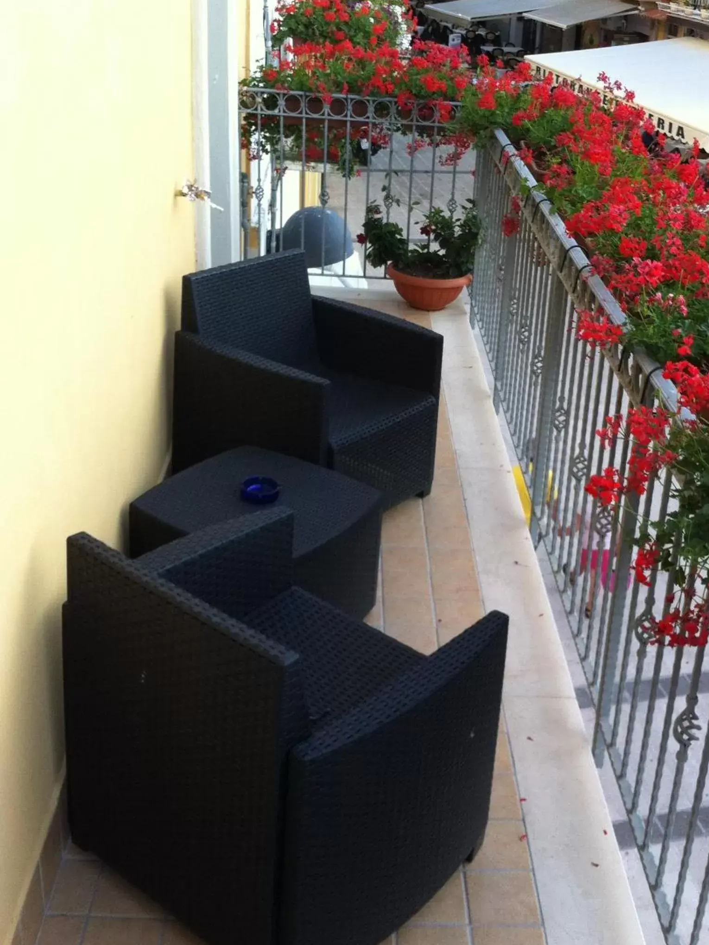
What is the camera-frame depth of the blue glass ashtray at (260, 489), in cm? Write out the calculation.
Opposite edges: (239, 490), (280, 490)
Actual span across the line of sight ≈ 11.1 cm
Apparent span = 280 - 239 = 41 px
Focal length ≈ 1130 px
Distance from the camera = focal length * actual span / apparent span = 1130 * 11.1 / 41 = 305.9 cm
